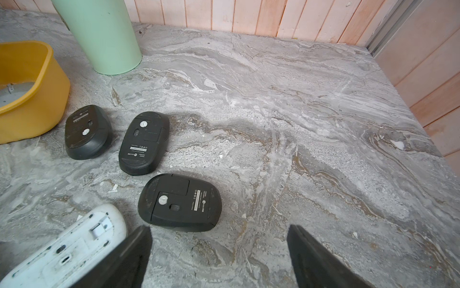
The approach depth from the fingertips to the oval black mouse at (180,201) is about 76 millimetres.
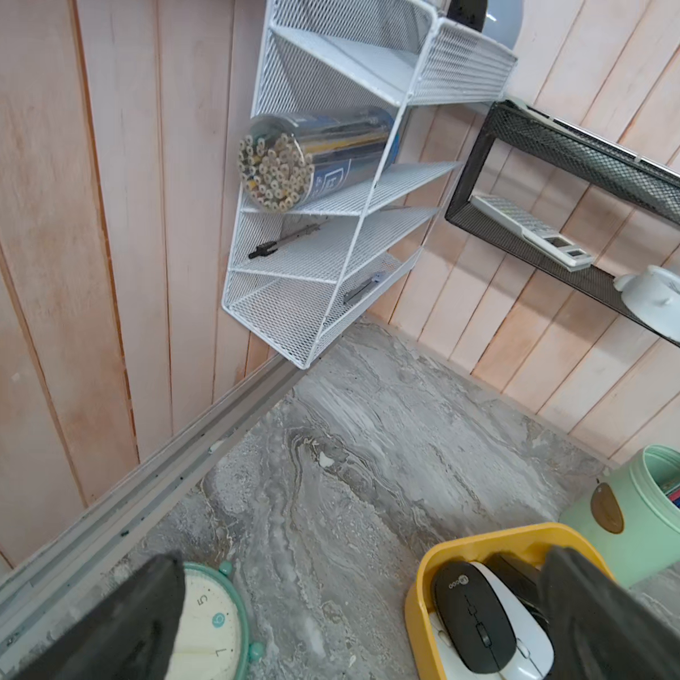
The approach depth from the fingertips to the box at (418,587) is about 168 millimetres.
